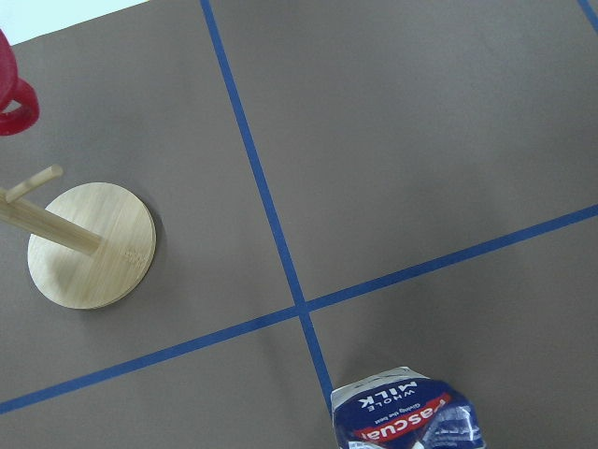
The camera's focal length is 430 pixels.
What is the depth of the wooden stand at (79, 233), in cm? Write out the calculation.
Real size ≈ 12.9 cm
Edges: (28, 261), (140, 201)
Size in pixels = √((140 - 28)² + (261 - 201)²) = 127 px
Distance from the camera = focal length × real size / size in pixels = 430 × 12.9 / 127 = 43.7 cm
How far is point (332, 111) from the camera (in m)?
0.47
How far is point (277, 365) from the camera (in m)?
0.41
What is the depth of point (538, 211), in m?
0.43
